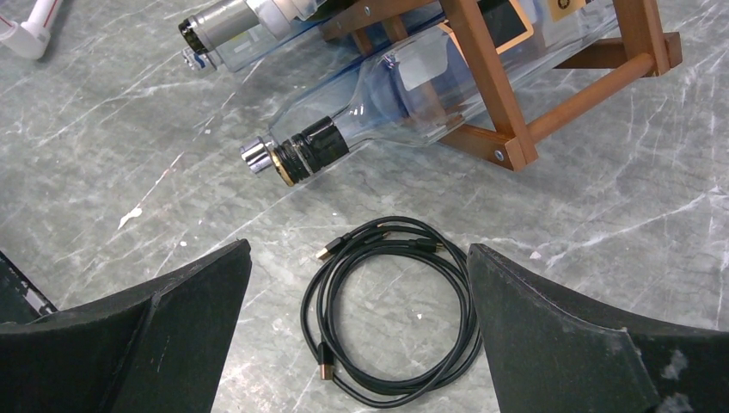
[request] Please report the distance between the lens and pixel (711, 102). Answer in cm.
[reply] 38.0cm
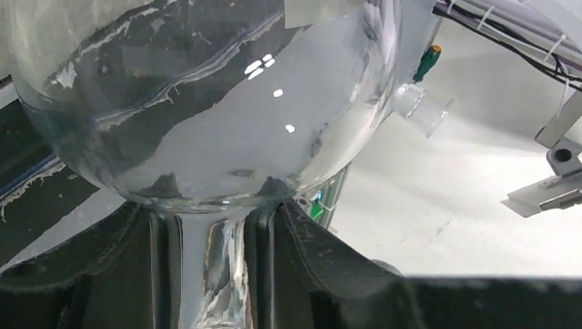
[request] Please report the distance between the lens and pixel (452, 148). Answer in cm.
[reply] 132.2cm
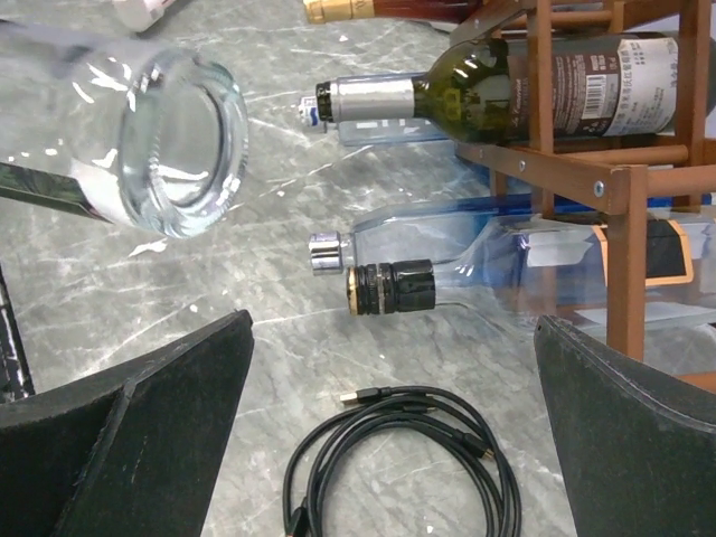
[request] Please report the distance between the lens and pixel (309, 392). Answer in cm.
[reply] 39.9cm
